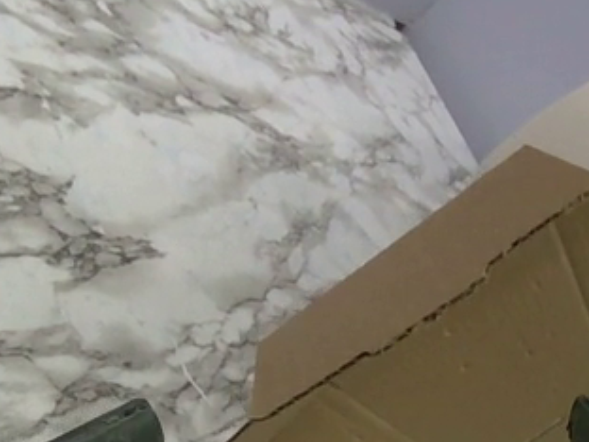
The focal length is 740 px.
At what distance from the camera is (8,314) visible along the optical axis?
1.056 ft

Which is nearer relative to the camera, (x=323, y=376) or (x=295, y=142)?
(x=323, y=376)

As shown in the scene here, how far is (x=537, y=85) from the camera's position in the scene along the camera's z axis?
35.46 inches

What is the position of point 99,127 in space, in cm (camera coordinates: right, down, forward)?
(-10.5, -4.9, 43.4)

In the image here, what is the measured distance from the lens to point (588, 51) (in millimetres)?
864

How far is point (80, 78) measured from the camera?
448 millimetres

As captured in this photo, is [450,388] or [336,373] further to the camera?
[450,388]

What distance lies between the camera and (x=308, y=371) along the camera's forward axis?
0.736 ft

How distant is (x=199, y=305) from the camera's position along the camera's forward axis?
1.328 feet

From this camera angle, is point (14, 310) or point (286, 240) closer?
point (14, 310)

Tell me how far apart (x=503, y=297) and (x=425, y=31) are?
2.666ft

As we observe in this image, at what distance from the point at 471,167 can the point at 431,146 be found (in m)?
0.084

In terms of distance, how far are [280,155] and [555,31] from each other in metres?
0.496

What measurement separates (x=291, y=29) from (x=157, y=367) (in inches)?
16.88

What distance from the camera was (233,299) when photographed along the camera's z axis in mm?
427

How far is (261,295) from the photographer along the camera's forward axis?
1.464ft

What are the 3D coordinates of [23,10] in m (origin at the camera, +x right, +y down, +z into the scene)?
(-0.146, -0.113, 0.448)

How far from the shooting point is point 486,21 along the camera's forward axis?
947mm

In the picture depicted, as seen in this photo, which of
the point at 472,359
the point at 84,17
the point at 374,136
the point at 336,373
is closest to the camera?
the point at 336,373

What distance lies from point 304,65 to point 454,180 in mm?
215

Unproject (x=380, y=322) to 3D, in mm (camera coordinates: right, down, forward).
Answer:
(25, 30, 217)

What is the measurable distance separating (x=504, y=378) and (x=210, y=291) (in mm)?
187

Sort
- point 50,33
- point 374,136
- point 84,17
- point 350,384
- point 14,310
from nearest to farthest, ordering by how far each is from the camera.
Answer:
point 350,384 → point 14,310 → point 50,33 → point 84,17 → point 374,136
